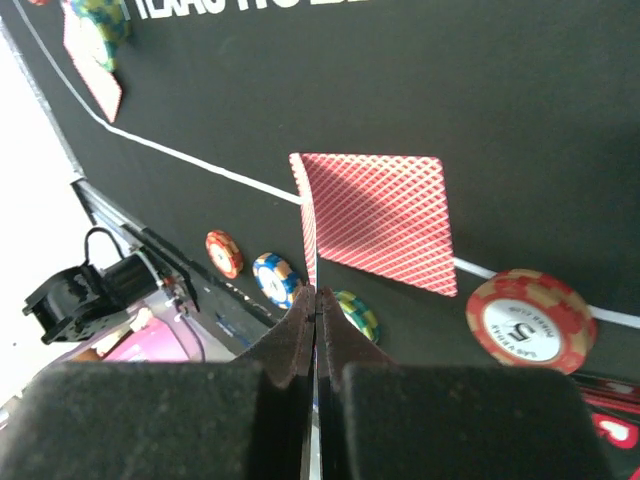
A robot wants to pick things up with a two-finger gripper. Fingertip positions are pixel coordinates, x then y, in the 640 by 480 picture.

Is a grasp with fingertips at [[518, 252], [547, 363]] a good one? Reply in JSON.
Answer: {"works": true}

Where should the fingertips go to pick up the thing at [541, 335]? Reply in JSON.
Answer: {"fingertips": [[458, 265], [628, 369]]}

